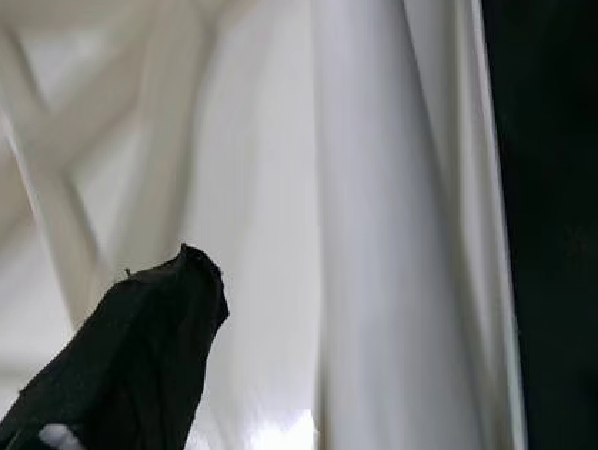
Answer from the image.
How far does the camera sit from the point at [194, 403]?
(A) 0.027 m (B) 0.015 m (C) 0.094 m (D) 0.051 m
(C)
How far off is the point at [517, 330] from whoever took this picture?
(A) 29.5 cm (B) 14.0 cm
(B)
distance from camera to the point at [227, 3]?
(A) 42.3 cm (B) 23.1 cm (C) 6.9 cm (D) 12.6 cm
(B)
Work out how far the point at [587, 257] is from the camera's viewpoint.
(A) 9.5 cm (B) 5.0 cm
(A)
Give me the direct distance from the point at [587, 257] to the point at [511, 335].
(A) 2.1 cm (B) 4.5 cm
(B)
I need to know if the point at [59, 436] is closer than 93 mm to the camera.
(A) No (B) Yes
(B)
